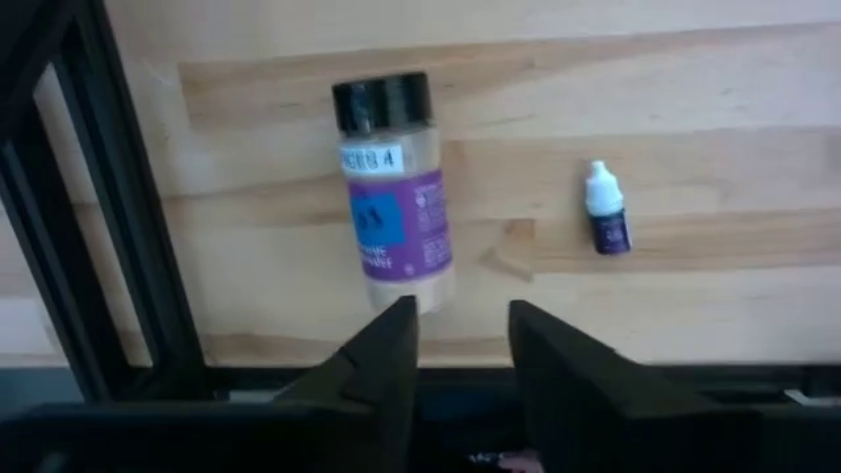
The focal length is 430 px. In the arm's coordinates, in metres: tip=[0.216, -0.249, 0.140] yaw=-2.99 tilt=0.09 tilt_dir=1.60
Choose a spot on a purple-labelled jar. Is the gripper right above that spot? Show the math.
Purple-labelled jar: pixel (389, 195)
Going straight down, the gripper lands at: (447, 172)
Offset right in the image: about -0.027 m
Offset up in the image: about 0.003 m
Image right, in the arm's axes = (cos(yaw), sin(yaw)) = (cos(-2.99), sin(-2.99)) = (-0.989, -0.151)
Image up, in the arm's axes = (-sin(yaw), cos(yaw)) = (0.151, -0.989)
Move = offset right * image right + offset up * image up = -0.027 * (-0.989, -0.151) + 0.003 * (0.151, -0.989) = (0.027, 0.001) m
Goal = tip + move = (0.216, -0.249) + (0.027, 0.001) = (0.243, -0.248) m
Length of the move = sqrt(0.027^2 + 0.001^2) = 0.027 m
Lined up (within 0.02 m)? 0.027 >= 0.02, so no
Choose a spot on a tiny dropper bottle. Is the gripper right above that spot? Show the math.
Tiny dropper bottle: pixel (605, 209)
Going straight down, the gripper lands at: (447, 172)
Offset right in the image: about 0.079 m
Offset up in the image: about -0.013 m
Image right, in the arm's axes = (cos(yaw), sin(yaw)) = (cos(-2.99), sin(-2.99)) = (-0.989, -0.151)
Image up, in the arm's axes = (-sin(yaw), cos(yaw)) = (0.151, -0.989)
Move = offset right * image right + offset up * image up = 0.079 * (-0.989, -0.151) + (-0.013) * (0.151, -0.989) = (-0.080, 0.001) m
Goal = tip + move = (0.216, -0.249) + (-0.080, 0.001) = (0.136, -0.248) m
Length of the move = sqrt((-0.080)^2 + 0.001^2) = 0.080 m
Lined up (within 0.02 m)? 0.080 >= 0.02, so no
